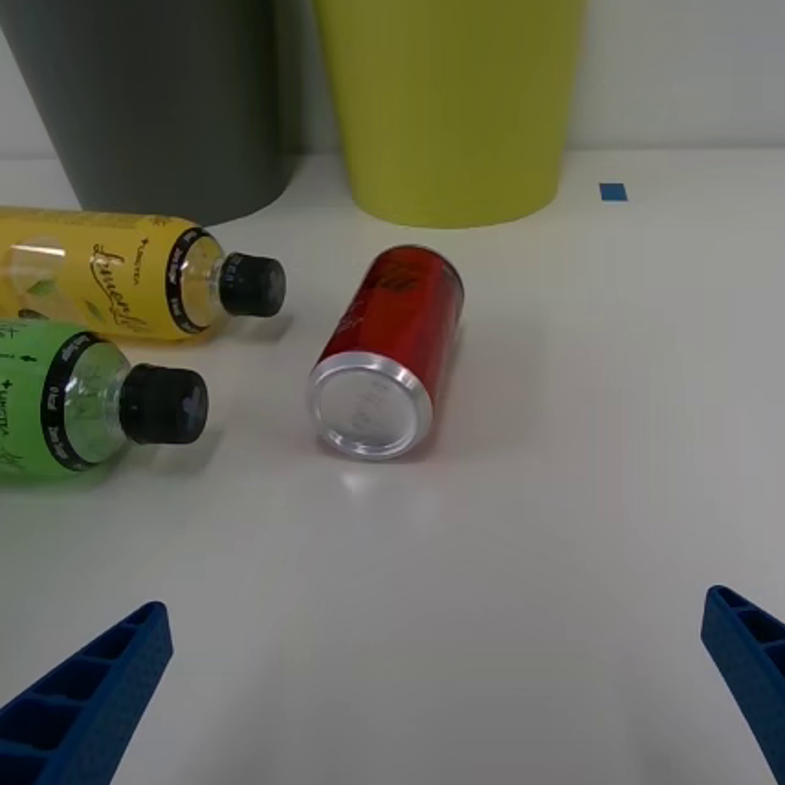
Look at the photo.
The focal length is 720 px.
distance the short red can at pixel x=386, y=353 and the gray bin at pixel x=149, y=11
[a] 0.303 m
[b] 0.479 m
a
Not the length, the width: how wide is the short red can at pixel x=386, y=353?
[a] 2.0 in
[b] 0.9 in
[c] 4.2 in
a
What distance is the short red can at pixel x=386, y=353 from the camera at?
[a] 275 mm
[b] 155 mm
a
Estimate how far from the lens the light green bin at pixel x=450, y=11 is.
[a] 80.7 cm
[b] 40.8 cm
b
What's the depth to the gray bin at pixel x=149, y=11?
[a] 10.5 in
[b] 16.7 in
b
